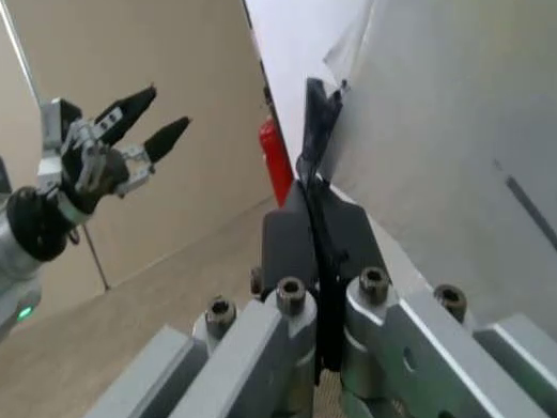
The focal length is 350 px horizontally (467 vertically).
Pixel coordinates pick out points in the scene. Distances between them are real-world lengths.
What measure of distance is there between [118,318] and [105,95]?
1049 millimetres

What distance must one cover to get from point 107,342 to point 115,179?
1.426 meters

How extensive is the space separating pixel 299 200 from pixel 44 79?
7.950ft

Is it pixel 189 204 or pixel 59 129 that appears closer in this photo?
pixel 59 129

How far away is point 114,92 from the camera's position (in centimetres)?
214.0

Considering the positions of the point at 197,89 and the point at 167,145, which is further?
the point at 197,89

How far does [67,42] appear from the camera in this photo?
2014 millimetres

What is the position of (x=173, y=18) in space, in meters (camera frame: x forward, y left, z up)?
(2.151, 0.665, 0.907)

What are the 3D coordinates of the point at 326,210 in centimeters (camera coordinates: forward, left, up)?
(12.1, -1.7, 0.0)

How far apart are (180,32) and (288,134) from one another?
149.9 cm

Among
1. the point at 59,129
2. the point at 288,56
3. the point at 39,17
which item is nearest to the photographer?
the point at 59,129

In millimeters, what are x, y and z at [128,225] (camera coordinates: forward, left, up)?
(2286, 998, -80)

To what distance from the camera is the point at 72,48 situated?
2.026 m

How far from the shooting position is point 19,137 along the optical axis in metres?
2.025

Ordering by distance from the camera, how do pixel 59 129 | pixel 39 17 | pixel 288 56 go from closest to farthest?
pixel 59 129, pixel 288 56, pixel 39 17

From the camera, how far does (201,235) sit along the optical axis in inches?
95.68

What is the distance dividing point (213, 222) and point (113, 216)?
65.4cm

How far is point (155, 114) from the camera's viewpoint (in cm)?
223.0

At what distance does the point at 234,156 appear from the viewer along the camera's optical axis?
2.403 meters

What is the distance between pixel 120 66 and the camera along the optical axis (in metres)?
2.114

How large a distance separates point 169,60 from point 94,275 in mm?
1183

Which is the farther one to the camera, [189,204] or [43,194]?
[189,204]

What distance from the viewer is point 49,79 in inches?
79.51
